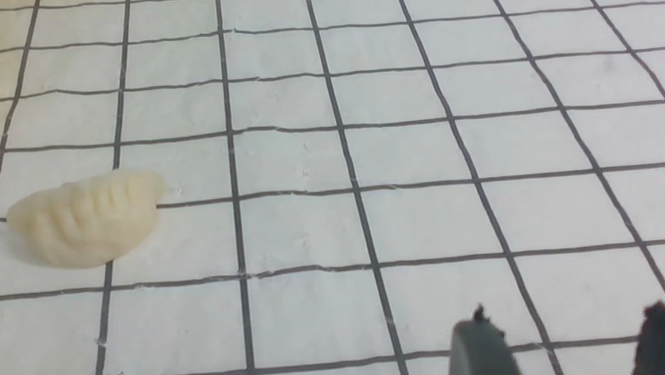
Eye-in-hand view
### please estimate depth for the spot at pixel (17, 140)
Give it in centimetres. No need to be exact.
It's about 33cm away.

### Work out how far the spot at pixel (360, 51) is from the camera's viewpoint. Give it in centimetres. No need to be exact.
Roughly 38cm.

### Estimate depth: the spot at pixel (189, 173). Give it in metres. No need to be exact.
0.31m, roughly.

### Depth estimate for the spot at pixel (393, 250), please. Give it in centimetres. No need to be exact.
It's 28cm away.

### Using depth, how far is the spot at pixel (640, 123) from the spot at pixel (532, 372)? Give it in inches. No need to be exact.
5in

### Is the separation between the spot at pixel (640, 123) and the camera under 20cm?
No.

